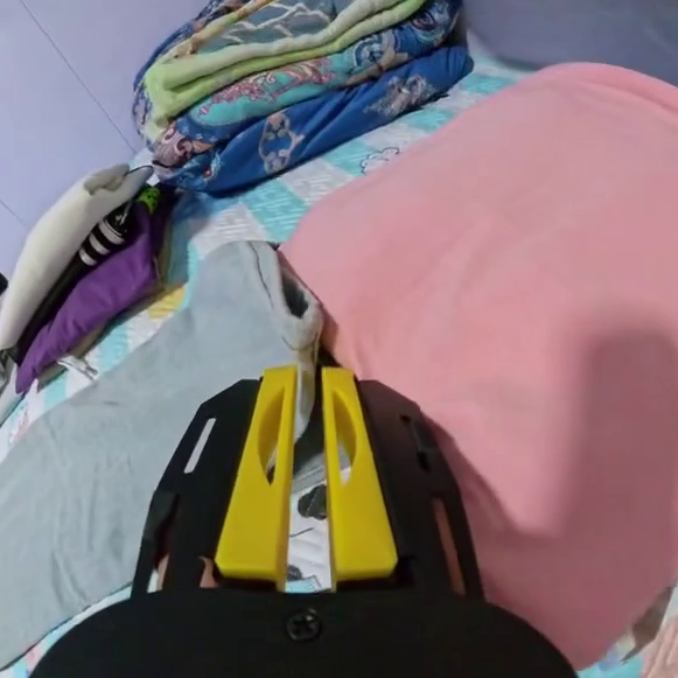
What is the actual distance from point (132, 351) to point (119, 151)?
43.54 inches

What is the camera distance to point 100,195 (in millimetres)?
312

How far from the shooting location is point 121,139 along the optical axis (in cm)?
92.1

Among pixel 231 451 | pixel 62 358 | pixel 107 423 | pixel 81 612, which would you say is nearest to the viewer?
pixel 231 451

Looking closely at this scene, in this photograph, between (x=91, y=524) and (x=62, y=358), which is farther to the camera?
(x=62, y=358)

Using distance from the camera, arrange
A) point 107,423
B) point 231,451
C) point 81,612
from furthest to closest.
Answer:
point 107,423 → point 81,612 → point 231,451

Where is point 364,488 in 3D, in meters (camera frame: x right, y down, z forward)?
(0.006, 0.035, 0.072)

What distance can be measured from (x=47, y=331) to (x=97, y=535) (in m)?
0.308

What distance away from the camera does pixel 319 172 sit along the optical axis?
423 mm

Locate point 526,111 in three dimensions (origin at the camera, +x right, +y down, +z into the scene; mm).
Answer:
(141, -170, 192)

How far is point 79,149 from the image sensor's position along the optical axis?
0.854 m

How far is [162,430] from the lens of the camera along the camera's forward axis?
0.254 metres

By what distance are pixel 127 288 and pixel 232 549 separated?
15.31 inches

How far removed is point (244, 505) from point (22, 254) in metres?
0.501

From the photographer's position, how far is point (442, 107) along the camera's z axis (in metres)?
0.422

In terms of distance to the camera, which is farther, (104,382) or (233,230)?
(233,230)

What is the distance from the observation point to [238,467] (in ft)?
0.243

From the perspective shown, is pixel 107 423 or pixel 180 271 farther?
pixel 180 271

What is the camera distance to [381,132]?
0.433 meters

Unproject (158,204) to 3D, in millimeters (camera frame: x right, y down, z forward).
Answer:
(-296, -232, 478)

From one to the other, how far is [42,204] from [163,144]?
106.1 centimetres

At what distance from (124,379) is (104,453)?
82mm

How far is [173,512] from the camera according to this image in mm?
62
